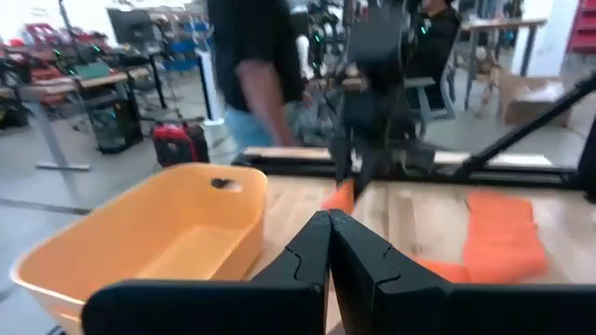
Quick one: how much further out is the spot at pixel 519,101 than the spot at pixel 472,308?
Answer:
310 centimeters
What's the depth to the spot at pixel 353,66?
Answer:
35 centimeters
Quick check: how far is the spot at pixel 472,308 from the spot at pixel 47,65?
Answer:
406 centimeters
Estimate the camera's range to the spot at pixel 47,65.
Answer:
300 centimeters
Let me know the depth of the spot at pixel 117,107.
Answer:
338 centimeters
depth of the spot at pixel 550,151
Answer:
253 centimeters
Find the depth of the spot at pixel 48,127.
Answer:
298 centimeters
